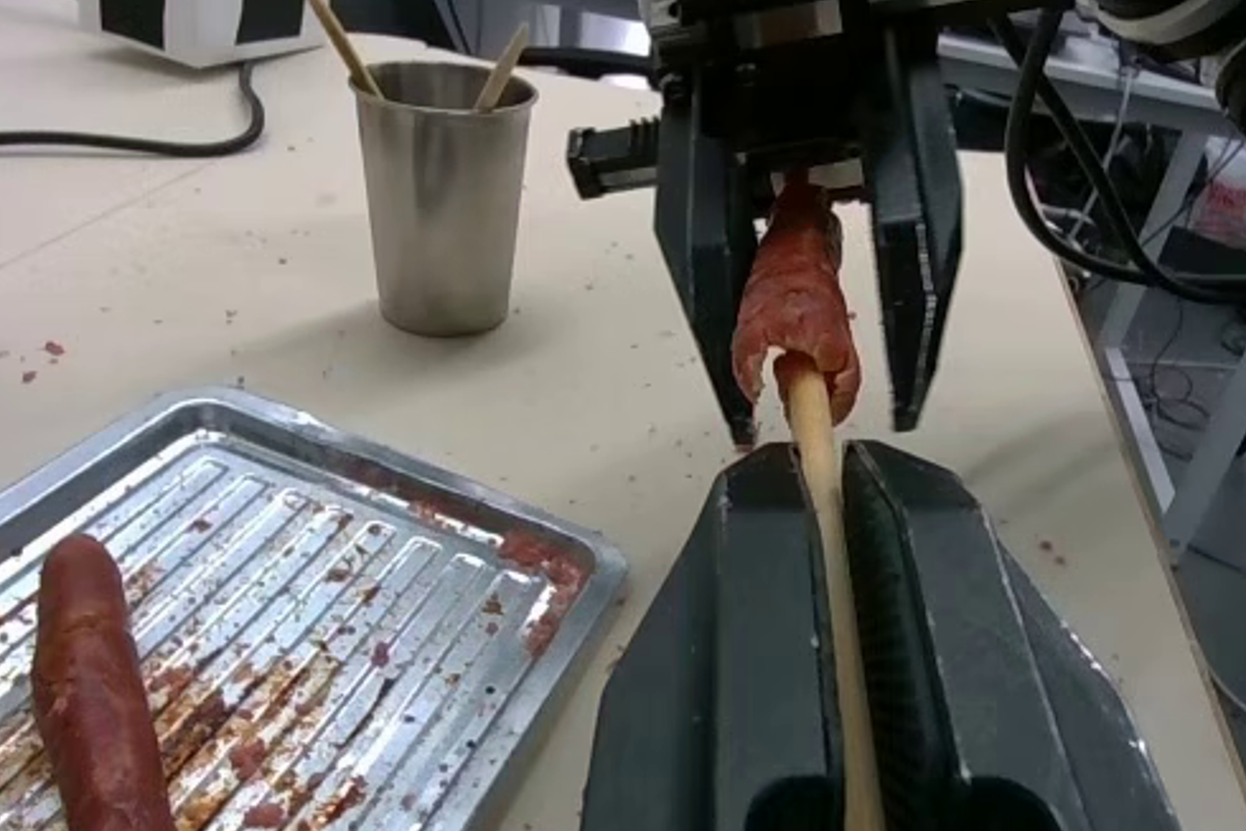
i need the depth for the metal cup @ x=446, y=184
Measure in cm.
about 34.5 cm
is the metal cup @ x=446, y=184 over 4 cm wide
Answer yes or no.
yes
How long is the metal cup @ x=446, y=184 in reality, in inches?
about 3.9 in
